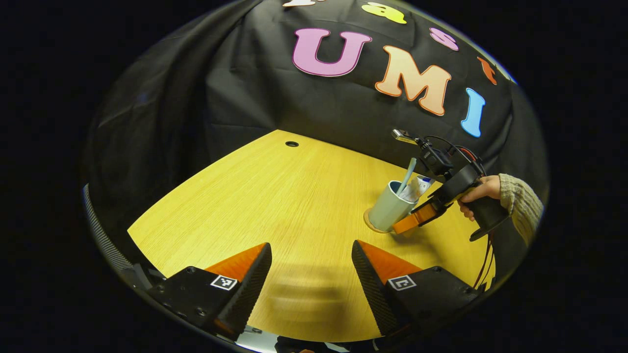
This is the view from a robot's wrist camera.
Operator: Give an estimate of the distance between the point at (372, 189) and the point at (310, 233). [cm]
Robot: ~27.0 cm
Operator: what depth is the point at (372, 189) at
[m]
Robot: The point at (372, 189) sits about 0.461 m away.
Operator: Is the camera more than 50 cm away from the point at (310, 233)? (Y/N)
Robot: N
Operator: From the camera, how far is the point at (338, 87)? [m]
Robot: 0.505 m.
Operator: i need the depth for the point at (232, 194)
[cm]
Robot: The depth is 32.1 cm.
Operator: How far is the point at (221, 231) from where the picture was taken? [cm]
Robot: Approximately 23.7 cm.
